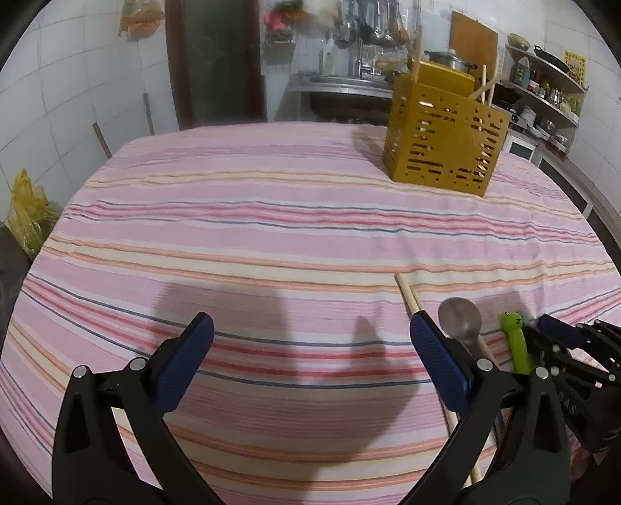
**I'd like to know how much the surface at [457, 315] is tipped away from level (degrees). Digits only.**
6

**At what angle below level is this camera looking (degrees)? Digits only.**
49

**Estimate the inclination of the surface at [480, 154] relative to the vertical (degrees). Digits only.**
2

